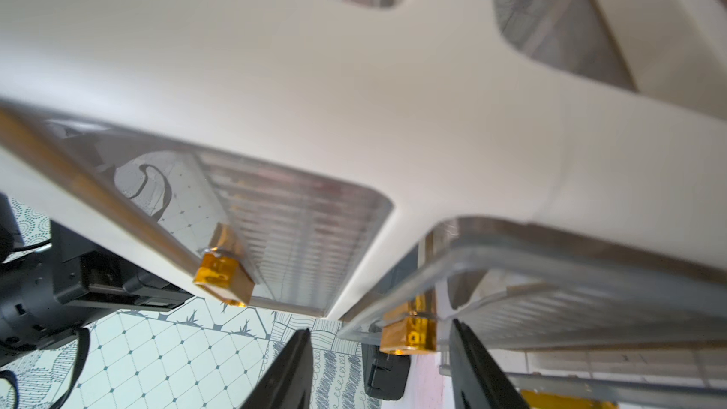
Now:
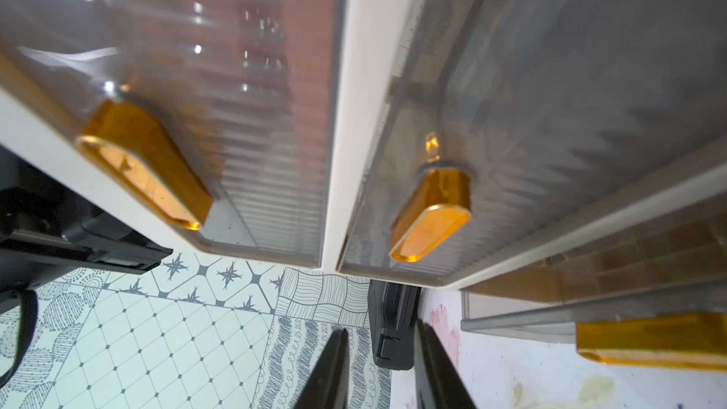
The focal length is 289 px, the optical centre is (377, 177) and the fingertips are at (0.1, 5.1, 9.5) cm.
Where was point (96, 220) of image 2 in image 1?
[148, 274]
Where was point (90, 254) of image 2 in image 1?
[137, 299]
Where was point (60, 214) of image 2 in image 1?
[119, 268]
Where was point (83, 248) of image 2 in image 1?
[133, 294]
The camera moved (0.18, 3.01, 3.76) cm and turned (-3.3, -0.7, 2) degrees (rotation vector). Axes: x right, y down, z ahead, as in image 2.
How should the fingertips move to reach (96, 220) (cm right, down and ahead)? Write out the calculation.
Same point in image 1: (148, 274)
Lens distortion: small
With the camera's turn undone = (148, 274) rotated by (3.3, 0.7, -2) degrees = (161, 263)
Shift in x = 161 − 96 = 65 px
Pixels from centre = 161 − 377 = -216 px
Depth = (focal length × move right − pixels from centre × move ahead) / shift = (289 × 0.18 − (-216) × 3.76) / 65 = (52.02 − (-812.16)) / 65 = 864.18 / 65 = 13.3 cm
Right of the camera = (x − centre x) × depth / focal length = (96 − 377) × 13.3 / 289 = -12.9 cm
Down from the camera = (y − centre y) × depth / focal length = (220 − 177) × 13.3 / 289 = 2.0 cm
From the fingertips = (right, down, depth) − fingertips = (-12.9, 2.0, 13.3) − (0.1, 5.1, 9.5) = (-13.0, -3.1, 3.8) cm
If I closed now, would that point be between the fingertips? no
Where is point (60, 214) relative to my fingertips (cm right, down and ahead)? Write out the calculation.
Same point in image 1: (119, 268)
Lens distortion: small
With the camera's turn undone = (119, 268) rotated by (3.3, 0.7, -2) degrees = (132, 258)
Shift in x = 132 − 60 = 72 px
Pixels from centre = 132 − 377 = -245 px
Depth = (focal length × move right − pixels from centre × move ahead) / shift = (289 × 0.18 − (-245) × 3.76) / 72 = (52.02 − (-921.2)) / 72 = 973.22 / 72 = 13.5 cm
Right of the camera ≈ -14.9 cm
Down from the camera ≈ 1.6 cm
From the fingertips = (right, down, depth) − fingertips = (-14.9, 1.6, 13.5) − (0.1, 5.1, 9.5) = (-15.0, -3.5, 4.0) cm
If I closed now, would that point be between the fingertips? no
